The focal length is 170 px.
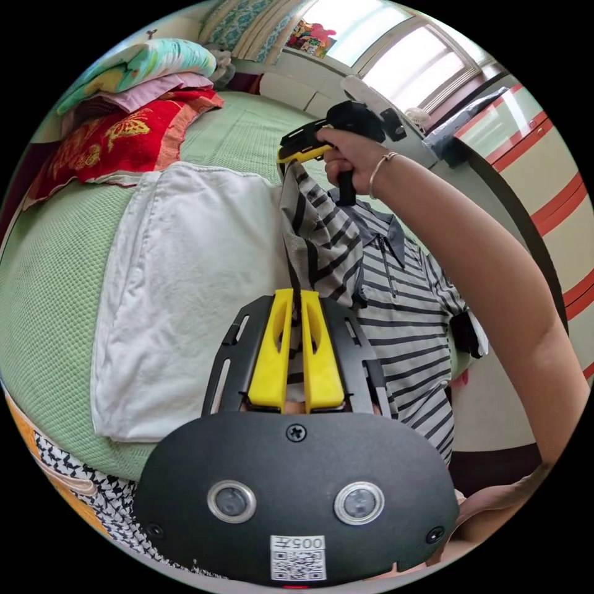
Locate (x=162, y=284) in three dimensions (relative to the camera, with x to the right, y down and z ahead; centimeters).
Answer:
(-15.4, -1.9, 15.7)

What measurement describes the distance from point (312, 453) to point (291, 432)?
10 mm

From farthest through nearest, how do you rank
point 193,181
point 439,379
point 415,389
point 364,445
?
point 439,379, point 415,389, point 193,181, point 364,445

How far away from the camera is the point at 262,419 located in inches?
1.99

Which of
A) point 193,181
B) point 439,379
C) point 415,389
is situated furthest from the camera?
point 439,379

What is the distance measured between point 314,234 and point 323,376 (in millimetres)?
217

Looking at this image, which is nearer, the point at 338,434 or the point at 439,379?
the point at 338,434

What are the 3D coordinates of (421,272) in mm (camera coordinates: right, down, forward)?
(383, -93, 467)

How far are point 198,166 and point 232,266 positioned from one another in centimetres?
21.0

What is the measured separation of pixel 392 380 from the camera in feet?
0.90

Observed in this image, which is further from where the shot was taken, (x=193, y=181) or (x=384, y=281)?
(x=384, y=281)

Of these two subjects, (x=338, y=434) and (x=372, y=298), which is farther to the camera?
(x=372, y=298)

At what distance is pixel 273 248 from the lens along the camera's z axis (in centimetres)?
23.1

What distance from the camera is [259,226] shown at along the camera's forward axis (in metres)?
0.23

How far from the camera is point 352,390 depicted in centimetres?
6.6

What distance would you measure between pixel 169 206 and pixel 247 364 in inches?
9.67

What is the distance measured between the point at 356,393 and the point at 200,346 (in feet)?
0.53

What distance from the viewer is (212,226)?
20.4cm

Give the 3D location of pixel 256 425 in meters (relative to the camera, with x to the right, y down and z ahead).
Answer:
(-0.015, 0.041, 0.049)

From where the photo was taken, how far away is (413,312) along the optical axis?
0.37 m

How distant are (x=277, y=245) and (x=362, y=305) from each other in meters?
0.16

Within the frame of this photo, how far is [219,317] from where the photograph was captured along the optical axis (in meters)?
0.18

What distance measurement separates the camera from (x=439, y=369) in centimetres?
36.1
